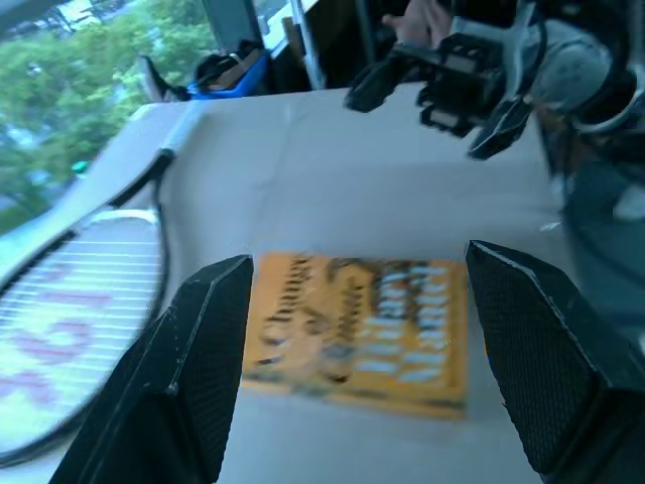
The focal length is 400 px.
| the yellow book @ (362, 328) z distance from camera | 0.36 m. |
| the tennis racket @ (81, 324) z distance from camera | 0.44 m. |
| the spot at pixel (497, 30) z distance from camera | 0.25 m. |
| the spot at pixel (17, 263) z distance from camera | 0.52 m. |
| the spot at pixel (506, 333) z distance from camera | 0.08 m. |
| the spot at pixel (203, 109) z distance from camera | 0.72 m. |
